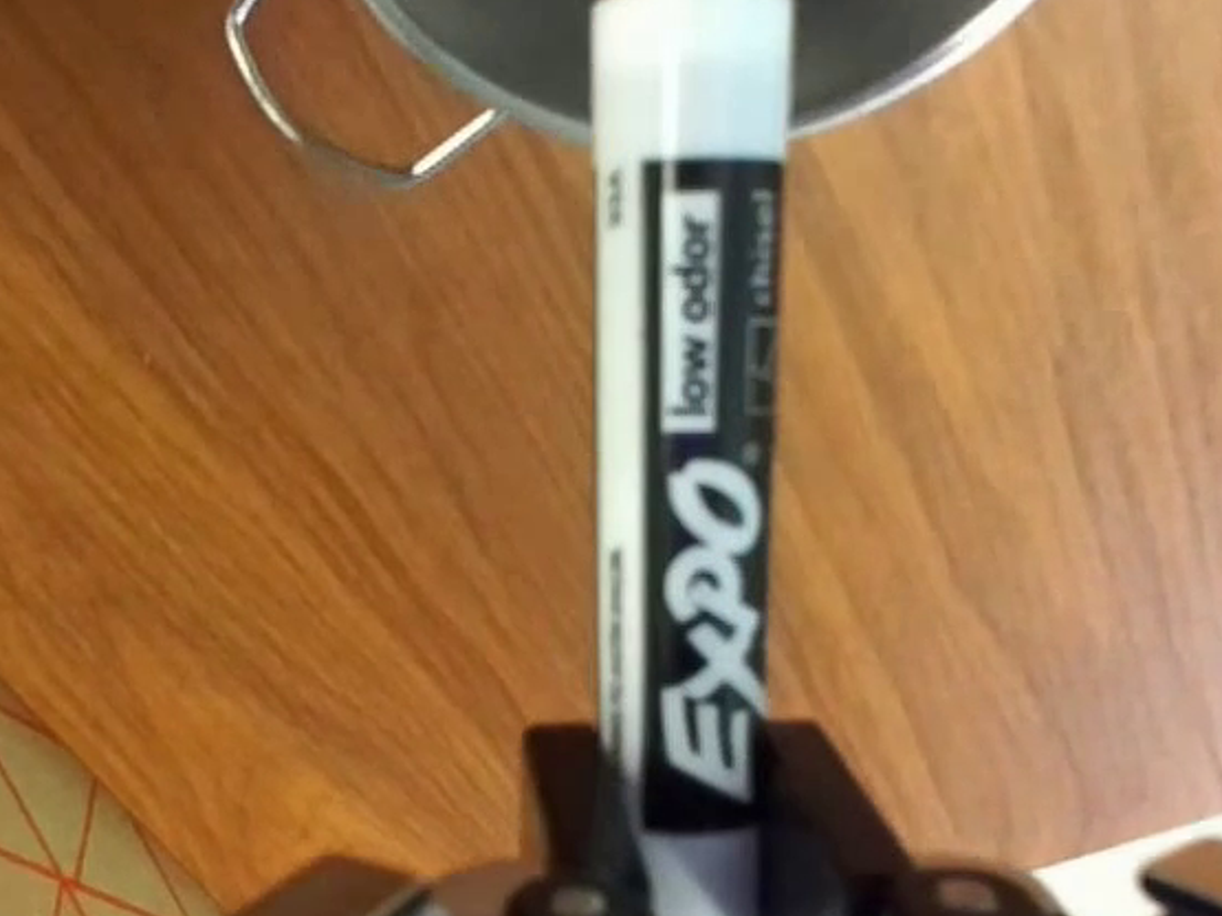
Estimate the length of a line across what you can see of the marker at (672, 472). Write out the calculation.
Real size ≈ 1.7 cm
Endpoints: (597, 472), (769, 472)
Size in the image = 769 - 597 = 172 px
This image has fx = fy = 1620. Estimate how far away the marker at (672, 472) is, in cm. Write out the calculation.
Depth = focal length × real size / size in the image = 1620 × 1.7 / 172 = 16.0 cm
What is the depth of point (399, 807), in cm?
38.3
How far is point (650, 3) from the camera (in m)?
0.147
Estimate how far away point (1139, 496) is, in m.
0.320
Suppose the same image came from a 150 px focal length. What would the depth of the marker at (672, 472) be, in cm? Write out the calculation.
Depth = focal length × real size / size in the image = 150 × 1.7 / 172 = 1.5 cm
